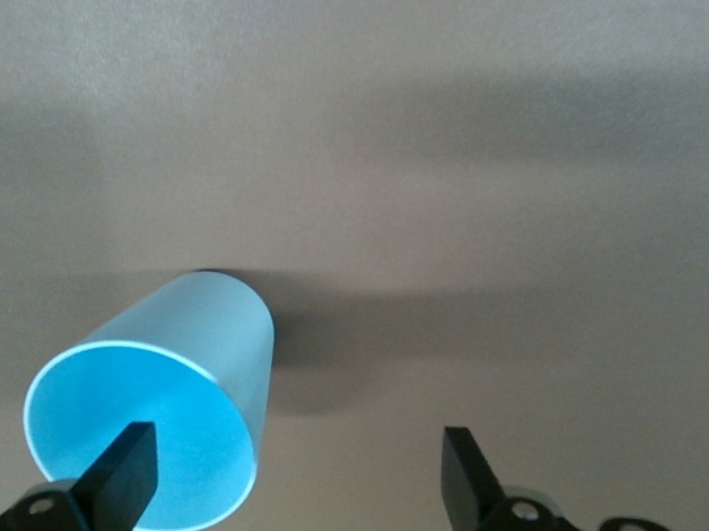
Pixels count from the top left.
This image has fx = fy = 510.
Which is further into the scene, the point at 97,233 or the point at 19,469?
The point at 19,469.

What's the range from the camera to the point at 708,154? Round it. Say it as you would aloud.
Twenty-one centimetres.

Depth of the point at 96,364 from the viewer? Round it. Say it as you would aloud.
Twenty centimetres.

